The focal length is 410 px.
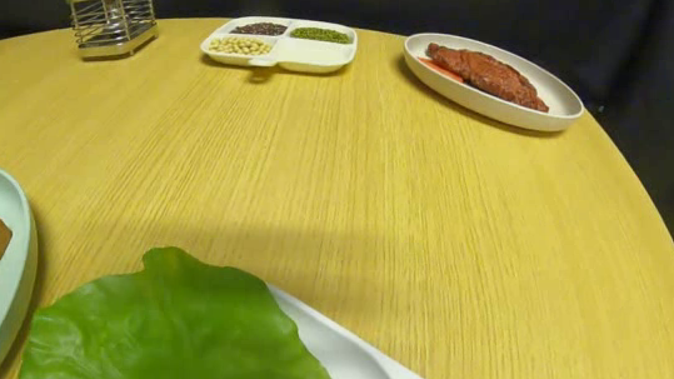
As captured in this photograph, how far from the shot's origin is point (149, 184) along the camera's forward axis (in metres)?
0.242

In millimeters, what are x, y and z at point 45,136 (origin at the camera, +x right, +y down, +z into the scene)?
(-236, -64, 280)

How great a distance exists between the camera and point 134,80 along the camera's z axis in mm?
370

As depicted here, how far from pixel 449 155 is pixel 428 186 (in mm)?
53

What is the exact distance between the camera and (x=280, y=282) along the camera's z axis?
0.643ft

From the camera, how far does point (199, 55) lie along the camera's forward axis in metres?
0.432

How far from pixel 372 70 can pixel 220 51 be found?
0.522 ft

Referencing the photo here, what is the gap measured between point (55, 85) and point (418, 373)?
45.8 cm

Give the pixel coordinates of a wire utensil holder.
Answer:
(113, 15)

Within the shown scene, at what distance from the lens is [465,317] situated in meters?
0.194

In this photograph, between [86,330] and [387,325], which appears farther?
[387,325]

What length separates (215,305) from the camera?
0.153m

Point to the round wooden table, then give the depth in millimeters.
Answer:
(439, 239), 236 millimeters

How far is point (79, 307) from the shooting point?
0.138m

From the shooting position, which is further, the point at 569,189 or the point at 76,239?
the point at 569,189

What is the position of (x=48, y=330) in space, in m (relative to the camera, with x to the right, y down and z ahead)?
(-0.116, 0.062, 0.126)

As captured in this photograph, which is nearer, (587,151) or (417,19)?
(587,151)

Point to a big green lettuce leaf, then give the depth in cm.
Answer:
(170, 352), 13.7 cm

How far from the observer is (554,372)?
6.85 inches

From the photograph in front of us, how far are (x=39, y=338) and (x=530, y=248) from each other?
10.85 inches
